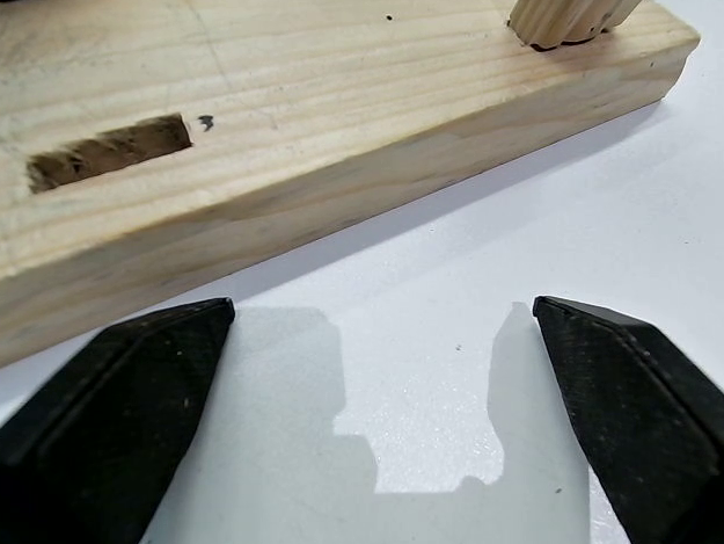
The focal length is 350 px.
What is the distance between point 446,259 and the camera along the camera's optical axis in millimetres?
117

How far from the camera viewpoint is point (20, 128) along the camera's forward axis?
8.9cm

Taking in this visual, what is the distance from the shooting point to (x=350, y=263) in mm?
114

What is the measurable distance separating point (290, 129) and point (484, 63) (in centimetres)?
7.1

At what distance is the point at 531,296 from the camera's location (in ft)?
0.37

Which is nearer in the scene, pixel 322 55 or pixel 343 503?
pixel 343 503

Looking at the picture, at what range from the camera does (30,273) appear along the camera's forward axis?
0.246ft

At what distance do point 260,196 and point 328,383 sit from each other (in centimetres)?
5.2

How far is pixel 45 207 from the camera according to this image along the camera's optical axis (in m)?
0.08

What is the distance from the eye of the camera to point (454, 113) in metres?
0.11

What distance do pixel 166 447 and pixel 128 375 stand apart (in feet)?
0.06

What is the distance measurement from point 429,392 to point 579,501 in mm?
44

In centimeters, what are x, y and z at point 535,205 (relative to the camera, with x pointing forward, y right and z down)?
(13.1, 6.5, -2.5)

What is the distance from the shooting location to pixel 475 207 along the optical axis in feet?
0.42

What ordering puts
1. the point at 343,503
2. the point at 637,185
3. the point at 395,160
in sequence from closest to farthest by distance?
the point at 343,503
the point at 395,160
the point at 637,185

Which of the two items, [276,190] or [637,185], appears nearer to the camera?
[276,190]

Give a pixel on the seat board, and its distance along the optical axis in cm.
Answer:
(339, 98), 10.5 cm

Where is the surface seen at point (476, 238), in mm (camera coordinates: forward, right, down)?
(122, 40, -12)
